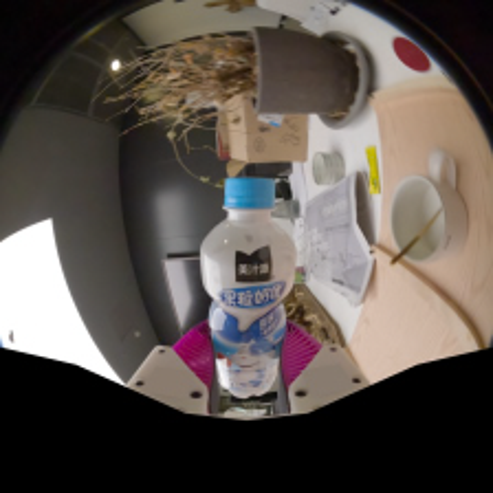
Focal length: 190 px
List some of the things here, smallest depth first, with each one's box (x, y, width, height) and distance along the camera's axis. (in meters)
yellow packet: [365, 145, 16, 49], 0.273 m
cardboard box: [224, 95, 84, 68], 0.561 m

